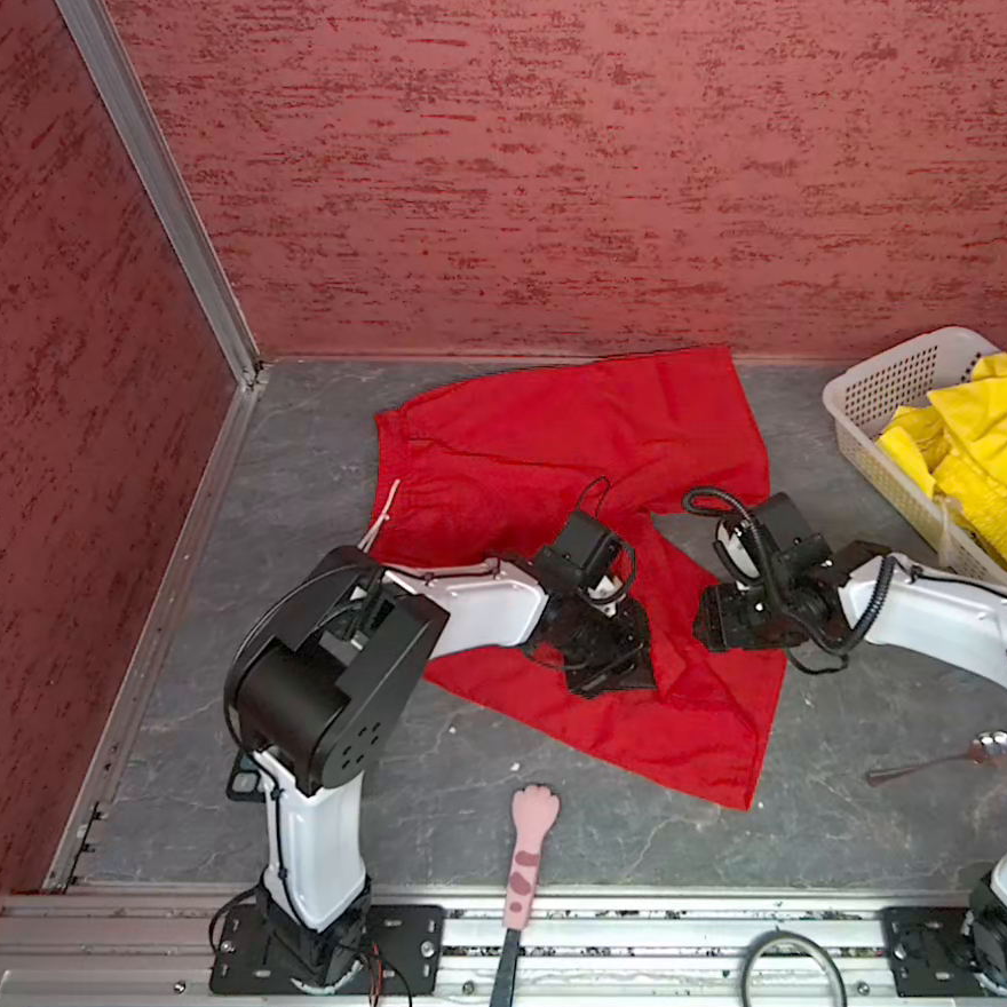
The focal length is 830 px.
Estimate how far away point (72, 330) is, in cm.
87.5
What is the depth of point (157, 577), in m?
1.045
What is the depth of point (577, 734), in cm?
87.5
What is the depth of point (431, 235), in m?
1.099
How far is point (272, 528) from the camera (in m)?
1.051
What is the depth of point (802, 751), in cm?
87.5
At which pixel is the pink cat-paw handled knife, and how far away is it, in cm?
(534, 809), 81.3 cm
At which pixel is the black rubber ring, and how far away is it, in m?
(838, 982), 0.728 m
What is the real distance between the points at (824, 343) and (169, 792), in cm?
101.0
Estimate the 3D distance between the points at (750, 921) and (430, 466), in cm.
64.0
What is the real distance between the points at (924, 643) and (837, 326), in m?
0.690
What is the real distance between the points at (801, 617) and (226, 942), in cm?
59.5
